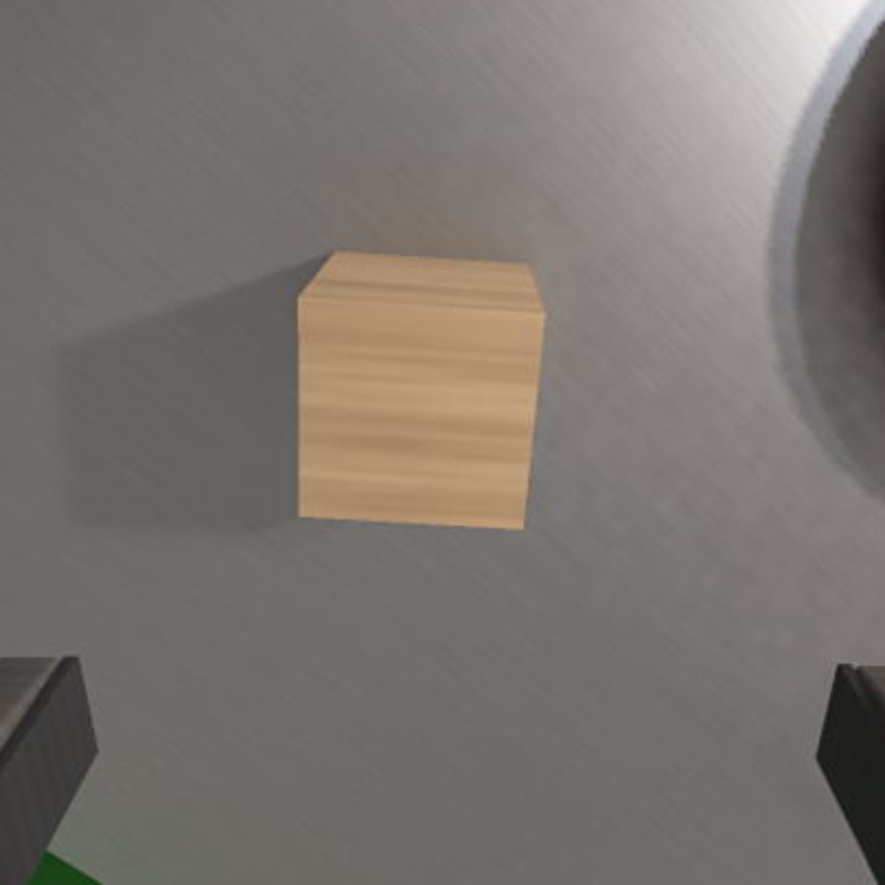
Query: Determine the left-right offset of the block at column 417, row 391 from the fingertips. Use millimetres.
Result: Around 10 mm to the left.
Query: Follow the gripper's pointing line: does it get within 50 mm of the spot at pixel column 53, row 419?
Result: no
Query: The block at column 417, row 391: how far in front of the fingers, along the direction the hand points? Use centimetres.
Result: Roughly 8.7 cm ahead of the tips.
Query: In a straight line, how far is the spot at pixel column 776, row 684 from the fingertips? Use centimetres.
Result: Close to 20.8 cm.
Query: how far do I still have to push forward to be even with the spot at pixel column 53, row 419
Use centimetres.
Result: That'd be 13.9 cm.
